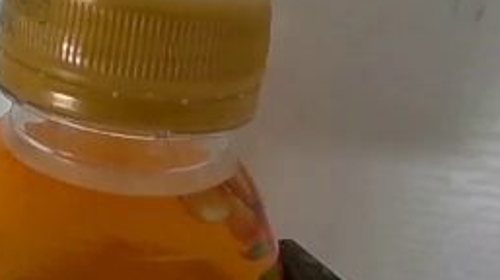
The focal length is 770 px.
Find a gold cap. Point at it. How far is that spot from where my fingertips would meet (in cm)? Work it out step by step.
Where the fingertips would meet: pixel (115, 254), depth ≈ 14.9 cm
Gold cap: pixel (131, 41), depth ≈ 9.6 cm
Ahead = object depth - fingertip depth = 9.6 - 14.9 = -5.3 cm
Right of the fingertips ≈ 0.4 cm
Down from the fingertips ≈ -3.3 cm
Distance = sqrt(ahead^2 + right^2 + down^2) = sqrt((-5.3)^2 + 0.4^2 + (-3.3)^2) = 6.3 cm
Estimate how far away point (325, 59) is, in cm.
16.1
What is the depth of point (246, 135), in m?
0.176
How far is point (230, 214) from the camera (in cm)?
10.7
